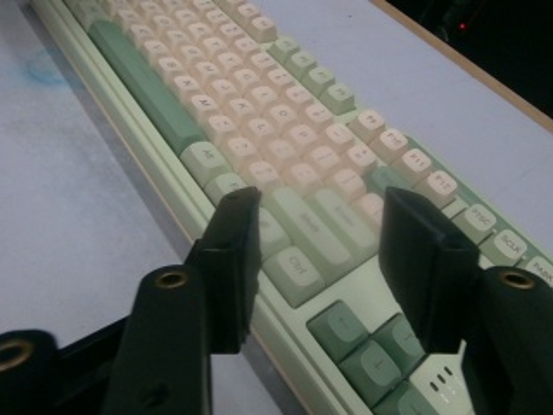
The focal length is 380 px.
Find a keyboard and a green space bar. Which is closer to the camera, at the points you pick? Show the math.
Keyboard: pixel (232, 111), depth ≈ 20.8 cm
Green space bar: pixel (178, 128), depth ≈ 18.8 cm
Depths: 18.8 < 20.8
Answer: green space bar
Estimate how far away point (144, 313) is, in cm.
6.2
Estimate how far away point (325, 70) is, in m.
0.249
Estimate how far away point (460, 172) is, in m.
0.290
